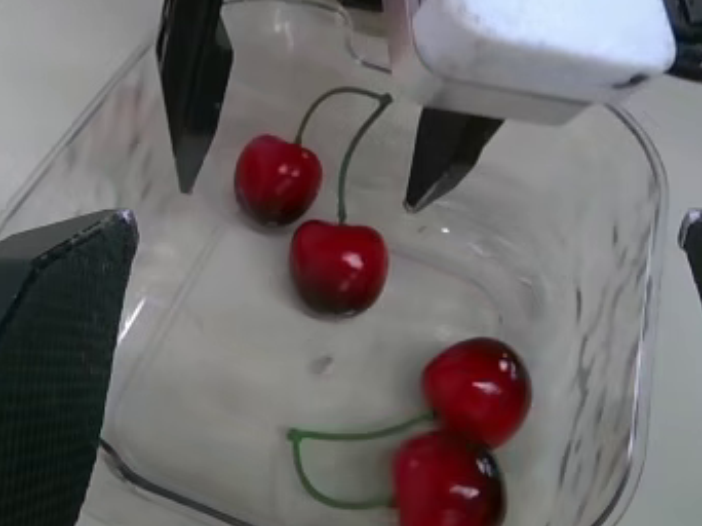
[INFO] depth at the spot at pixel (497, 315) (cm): 27.7
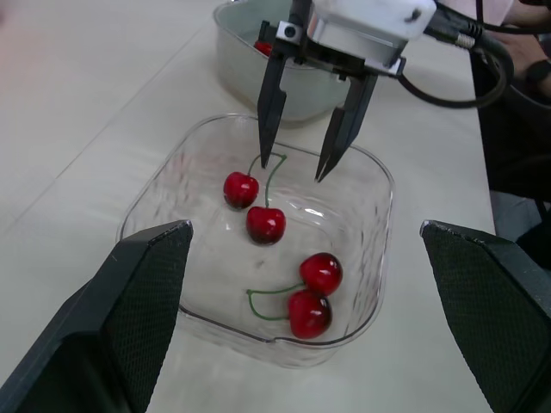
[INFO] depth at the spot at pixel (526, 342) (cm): 6.1
